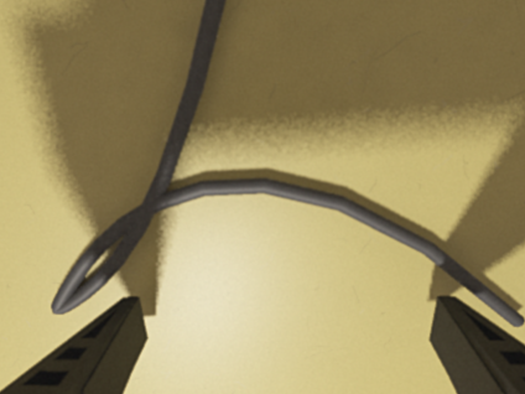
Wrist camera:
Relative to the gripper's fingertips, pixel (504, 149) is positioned 6.4 cm right, 5.4 cm up and 1.4 cm forward.
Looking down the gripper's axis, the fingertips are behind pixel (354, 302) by 1.0 cm.
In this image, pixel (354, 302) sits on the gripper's right.
